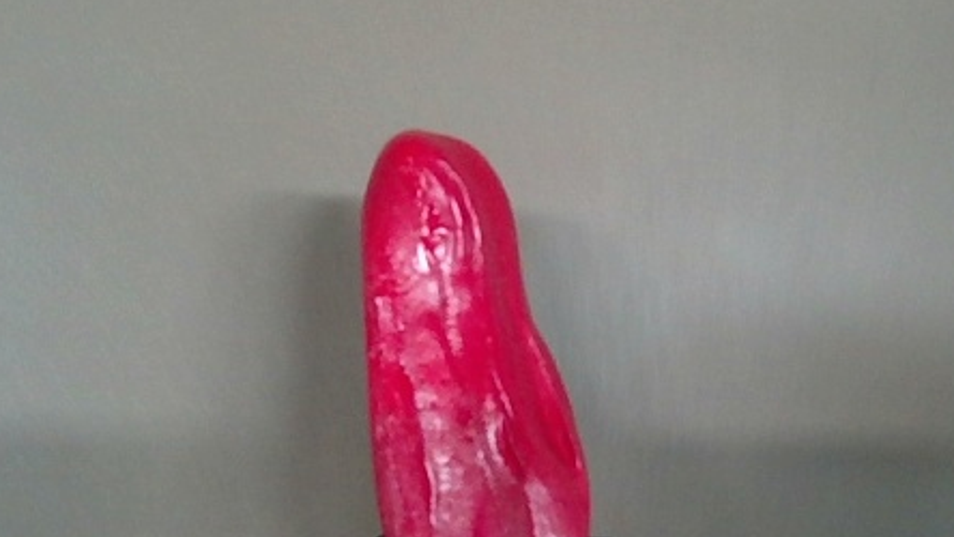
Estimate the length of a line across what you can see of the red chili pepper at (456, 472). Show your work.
Real size ~ 3.4 cm
Edges: (376, 474), (585, 470)
Apparent size = sqrt((585 - 376)**2 + (474 - 470)**2) = 209 px
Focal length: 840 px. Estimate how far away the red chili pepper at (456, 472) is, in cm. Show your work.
Distance = focal length * real size / apparent size = 840 * 3.4 / 209 = 13.7 cm
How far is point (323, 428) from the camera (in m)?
0.188
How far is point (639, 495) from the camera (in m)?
0.207
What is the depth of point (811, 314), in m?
0.224
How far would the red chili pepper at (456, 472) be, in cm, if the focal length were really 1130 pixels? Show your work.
Distance = focal length * real size / apparent size = 1130 * 3.4 / 209 = 18.4 cm
